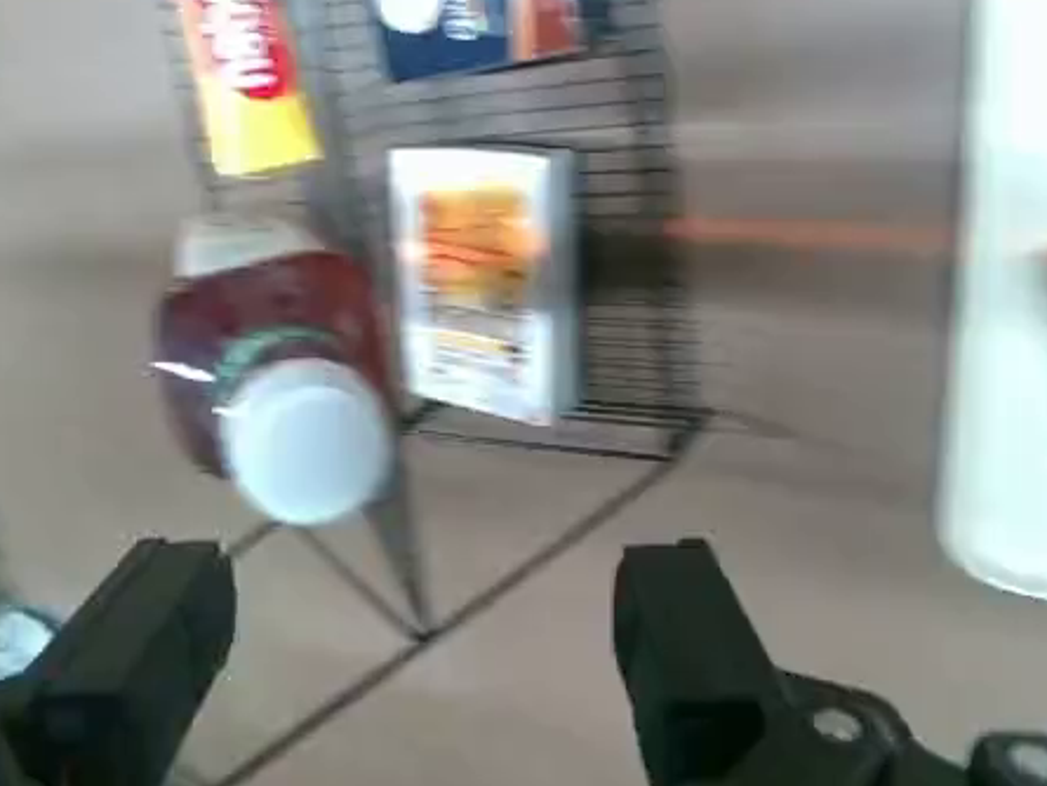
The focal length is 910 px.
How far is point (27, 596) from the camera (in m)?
1.08
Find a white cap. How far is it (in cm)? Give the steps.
Location: (304, 429)
Endpoints: (282, 361), (334, 517)
Span in the image = √((334 − 282)² + (517 − 361)²) = 164 px
True span ≈ 4.1 cm
Depth = focal length × true span ÷ span in the image = 910 × 4.1 ÷ 164 = 22.7 cm
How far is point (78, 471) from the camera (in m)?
0.93
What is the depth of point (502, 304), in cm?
51.9
